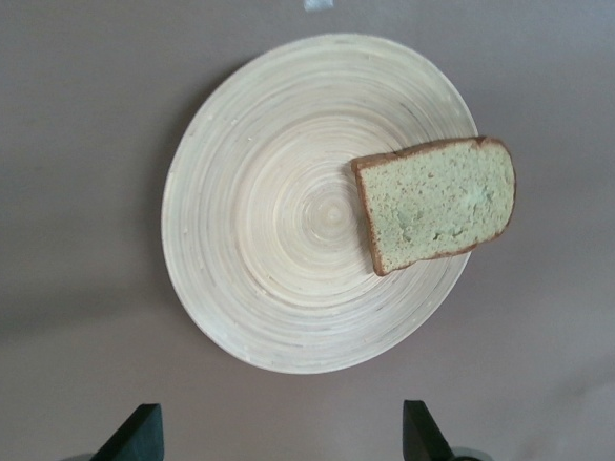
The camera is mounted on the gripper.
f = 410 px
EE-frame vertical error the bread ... 9.7 centimeters up
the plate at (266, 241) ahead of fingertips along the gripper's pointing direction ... 21.1 centimeters
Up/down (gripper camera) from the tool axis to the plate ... Up
